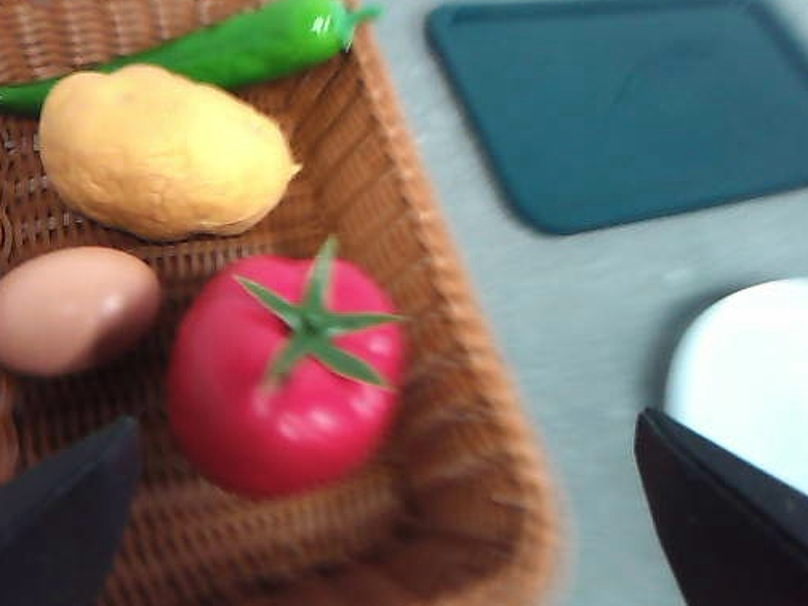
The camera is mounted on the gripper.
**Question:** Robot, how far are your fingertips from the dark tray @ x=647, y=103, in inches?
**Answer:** 14.7 in

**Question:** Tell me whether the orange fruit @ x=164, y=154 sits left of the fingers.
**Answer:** Yes

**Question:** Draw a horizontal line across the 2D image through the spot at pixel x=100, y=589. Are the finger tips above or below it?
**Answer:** Above

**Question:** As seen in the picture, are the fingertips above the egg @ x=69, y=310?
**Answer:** No

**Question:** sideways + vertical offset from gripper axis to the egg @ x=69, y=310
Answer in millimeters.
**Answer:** Left 111 mm / down 34 mm

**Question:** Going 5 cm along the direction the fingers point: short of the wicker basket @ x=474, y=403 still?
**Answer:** Yes

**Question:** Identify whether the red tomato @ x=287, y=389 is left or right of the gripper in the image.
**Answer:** Left

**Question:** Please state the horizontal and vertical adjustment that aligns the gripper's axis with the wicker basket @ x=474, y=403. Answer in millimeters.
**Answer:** Right 28 mm / down 66 mm

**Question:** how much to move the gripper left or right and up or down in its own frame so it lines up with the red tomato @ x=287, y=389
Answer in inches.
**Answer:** Left 1.3 in / down 1.7 in

